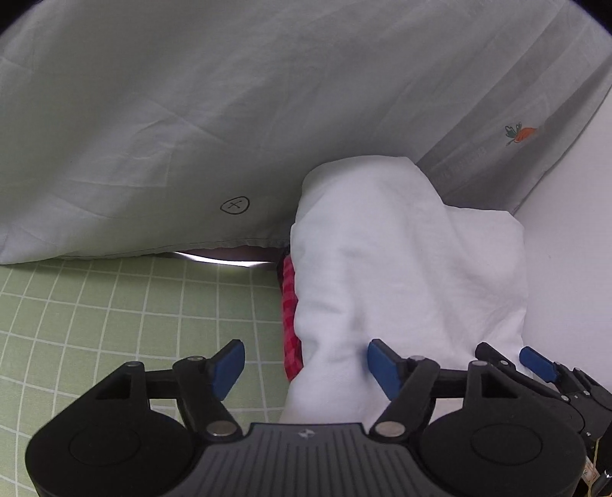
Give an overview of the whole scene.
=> A black gripper with blue-tipped fingers faces a bulky white cloth item, with a bit of red checked fabric showing beside it. A pale green surface with a white grid pattern lies to the left, and a grey cloth with a small carrot design spreads across the top. Another dark gripper with a blue tip is partly visible at the right edge.
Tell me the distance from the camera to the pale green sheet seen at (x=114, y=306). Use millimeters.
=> 194
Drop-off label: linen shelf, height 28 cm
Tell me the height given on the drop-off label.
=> The label gives a height of 28 cm.
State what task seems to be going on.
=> Robot grippers appear to be handling a white cloth item on a bed-like surface.
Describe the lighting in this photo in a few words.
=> Soft, fairly even indoor light.
